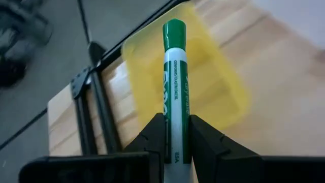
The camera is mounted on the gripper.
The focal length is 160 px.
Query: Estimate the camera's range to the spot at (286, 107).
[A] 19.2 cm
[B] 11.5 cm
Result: A
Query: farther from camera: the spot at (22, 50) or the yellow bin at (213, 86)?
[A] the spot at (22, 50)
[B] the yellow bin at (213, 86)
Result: A
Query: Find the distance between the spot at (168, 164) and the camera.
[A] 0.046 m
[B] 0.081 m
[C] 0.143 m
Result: B
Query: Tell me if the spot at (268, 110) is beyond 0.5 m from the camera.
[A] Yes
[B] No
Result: B
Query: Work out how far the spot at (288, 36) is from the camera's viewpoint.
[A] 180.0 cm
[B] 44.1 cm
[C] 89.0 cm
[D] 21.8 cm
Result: D
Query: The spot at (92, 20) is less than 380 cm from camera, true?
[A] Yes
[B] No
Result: A
